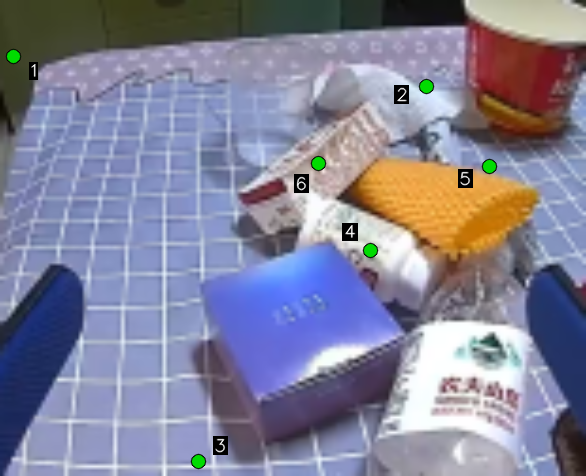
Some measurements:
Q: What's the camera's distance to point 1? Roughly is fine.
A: The camera is 148 cm from point 1.
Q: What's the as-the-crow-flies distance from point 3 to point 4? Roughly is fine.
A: Close to 15 cm.
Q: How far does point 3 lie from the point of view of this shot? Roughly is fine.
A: 25 cm or so.
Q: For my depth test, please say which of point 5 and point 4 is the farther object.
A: Point 5 is the more distant one.
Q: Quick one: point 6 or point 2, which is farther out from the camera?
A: Point 2, it's more distant.
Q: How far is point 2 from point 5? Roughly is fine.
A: approx 13 cm
